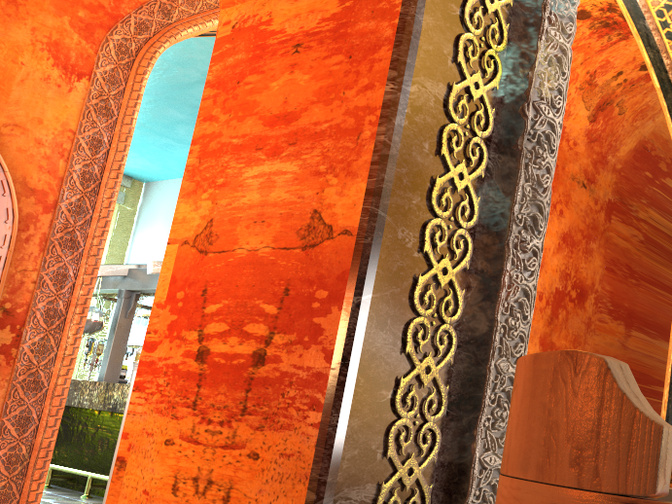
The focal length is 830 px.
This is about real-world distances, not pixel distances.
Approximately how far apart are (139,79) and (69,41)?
41 centimetres

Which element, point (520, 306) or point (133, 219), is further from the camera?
point (133, 219)

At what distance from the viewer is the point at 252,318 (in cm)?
300

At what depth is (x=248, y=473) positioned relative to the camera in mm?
2787

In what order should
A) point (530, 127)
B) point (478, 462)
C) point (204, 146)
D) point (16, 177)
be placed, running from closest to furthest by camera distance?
point (478, 462) < point (530, 127) < point (204, 146) < point (16, 177)

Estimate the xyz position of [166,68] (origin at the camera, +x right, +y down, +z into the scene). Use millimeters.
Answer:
(-1671, -1871, 9583)

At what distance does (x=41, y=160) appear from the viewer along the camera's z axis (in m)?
5.46

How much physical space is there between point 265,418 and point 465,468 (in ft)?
2.36

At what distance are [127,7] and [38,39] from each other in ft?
1.96

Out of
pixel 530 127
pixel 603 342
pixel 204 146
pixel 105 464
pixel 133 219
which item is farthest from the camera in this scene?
pixel 133 219

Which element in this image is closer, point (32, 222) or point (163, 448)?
point (163, 448)

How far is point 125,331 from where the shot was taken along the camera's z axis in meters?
10.9

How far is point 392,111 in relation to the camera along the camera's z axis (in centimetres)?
278

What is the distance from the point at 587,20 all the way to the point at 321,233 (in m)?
6.00

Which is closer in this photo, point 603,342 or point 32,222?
point 32,222

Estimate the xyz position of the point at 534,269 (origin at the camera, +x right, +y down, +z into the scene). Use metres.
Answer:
(0.72, 0.06, 3.06)

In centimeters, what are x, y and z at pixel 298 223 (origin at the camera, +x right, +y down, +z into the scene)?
(-12, -9, 296)

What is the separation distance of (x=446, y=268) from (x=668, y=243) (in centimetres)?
862

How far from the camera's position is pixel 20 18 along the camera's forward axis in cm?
542

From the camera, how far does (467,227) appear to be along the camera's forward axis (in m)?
2.96

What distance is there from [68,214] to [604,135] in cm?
586

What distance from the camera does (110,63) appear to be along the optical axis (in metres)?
5.72

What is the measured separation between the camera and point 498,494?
110 cm
